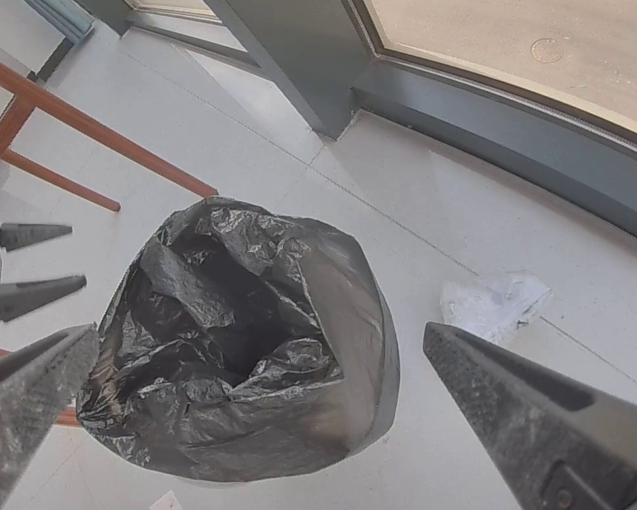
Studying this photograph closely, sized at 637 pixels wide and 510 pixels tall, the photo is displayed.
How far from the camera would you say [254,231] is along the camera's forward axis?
267 mm

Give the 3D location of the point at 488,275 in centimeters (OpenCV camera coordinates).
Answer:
(19.5, 3.0, 38.7)

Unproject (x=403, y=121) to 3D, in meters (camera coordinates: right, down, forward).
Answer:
(0.135, -0.197, 0.495)

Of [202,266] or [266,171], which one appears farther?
[266,171]

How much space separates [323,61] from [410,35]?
0.437 ft

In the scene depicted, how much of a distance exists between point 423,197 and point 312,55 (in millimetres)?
248

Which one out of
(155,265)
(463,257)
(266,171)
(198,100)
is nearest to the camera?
(155,265)

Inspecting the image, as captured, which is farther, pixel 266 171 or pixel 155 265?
pixel 266 171

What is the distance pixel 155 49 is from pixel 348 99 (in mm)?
925

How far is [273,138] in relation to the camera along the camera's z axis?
613 mm

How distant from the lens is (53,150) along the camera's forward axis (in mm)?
1152

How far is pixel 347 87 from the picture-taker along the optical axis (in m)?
0.491

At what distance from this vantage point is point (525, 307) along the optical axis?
337 millimetres

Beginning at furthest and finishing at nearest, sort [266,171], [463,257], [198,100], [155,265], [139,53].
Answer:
[139,53]
[198,100]
[266,171]
[463,257]
[155,265]

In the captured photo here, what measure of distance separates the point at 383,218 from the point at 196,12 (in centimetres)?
86.8

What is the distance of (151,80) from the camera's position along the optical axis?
0.917m

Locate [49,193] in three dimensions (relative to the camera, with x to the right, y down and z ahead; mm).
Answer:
(-1002, -179, 1028)

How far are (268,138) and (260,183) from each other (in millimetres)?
96

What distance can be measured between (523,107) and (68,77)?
2173 mm

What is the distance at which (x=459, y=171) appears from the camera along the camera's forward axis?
0.454 metres

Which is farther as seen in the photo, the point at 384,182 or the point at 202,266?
the point at 384,182

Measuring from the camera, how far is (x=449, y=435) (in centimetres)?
38.5

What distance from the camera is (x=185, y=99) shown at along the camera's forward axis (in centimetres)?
79.0
